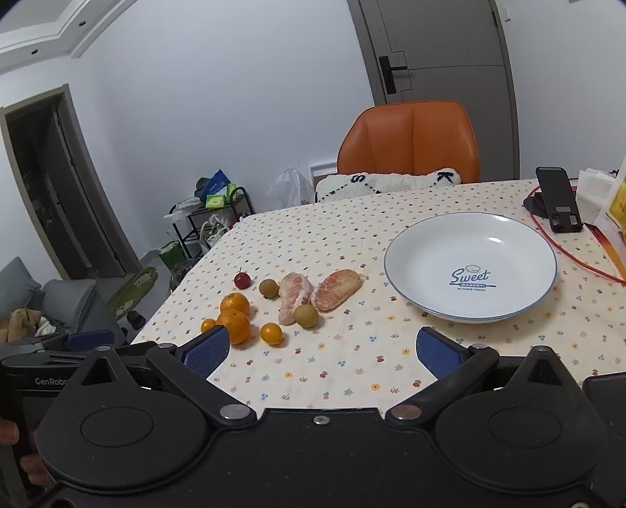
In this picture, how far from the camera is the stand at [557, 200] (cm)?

34.4 cm

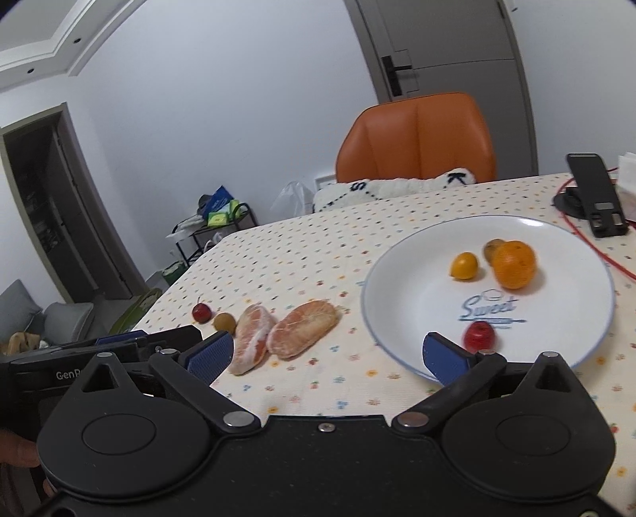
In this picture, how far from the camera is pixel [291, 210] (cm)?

166.2 cm

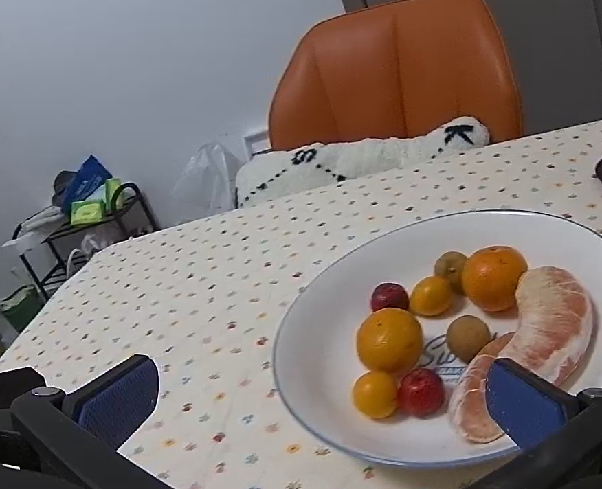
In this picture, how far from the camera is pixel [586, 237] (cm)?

27.6 cm

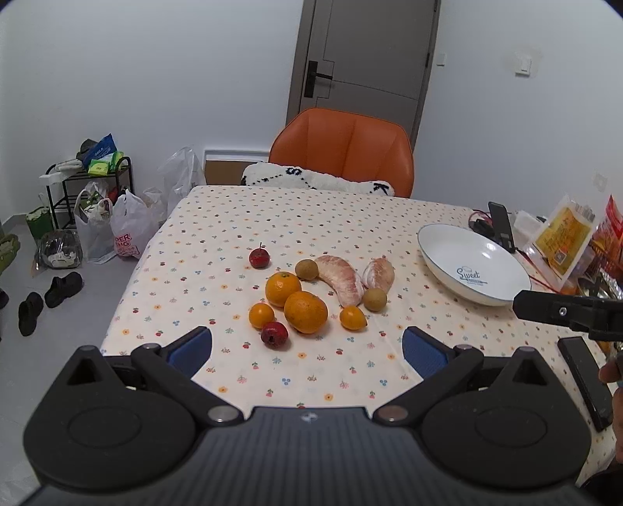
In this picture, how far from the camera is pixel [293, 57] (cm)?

139.9 cm

